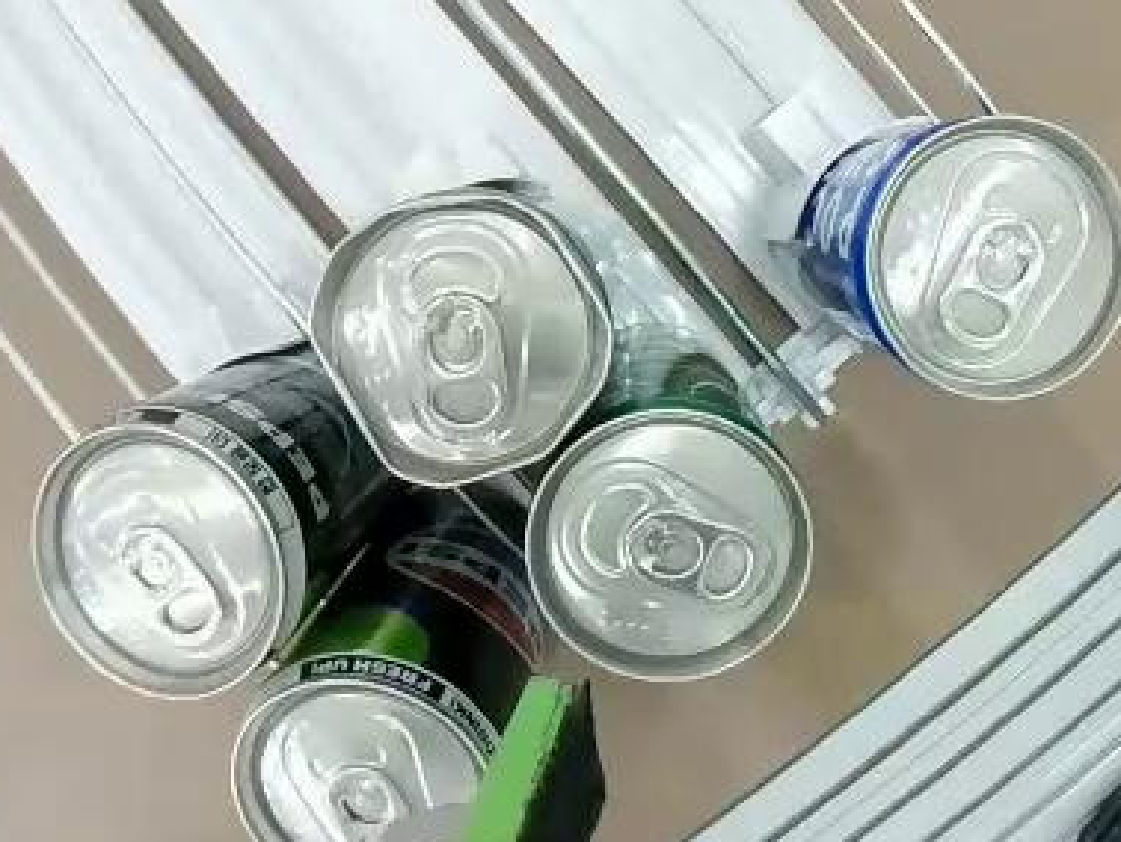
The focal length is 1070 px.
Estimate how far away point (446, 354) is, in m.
0.179
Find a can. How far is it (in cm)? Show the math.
Pixel: (968, 241)
Edge pixels: (895, 354), (1058, 128)
Span in pixels = √((1058 − 895)² + (354 − 128)²) = 279 px
Actual span ≈ 5.1 cm
Depth = focal length × actual span ÷ span in pixels = 1070 × 5.1 ÷ 279 = 19.6 cm
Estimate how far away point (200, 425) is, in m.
0.178
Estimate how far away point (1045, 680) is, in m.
0.511
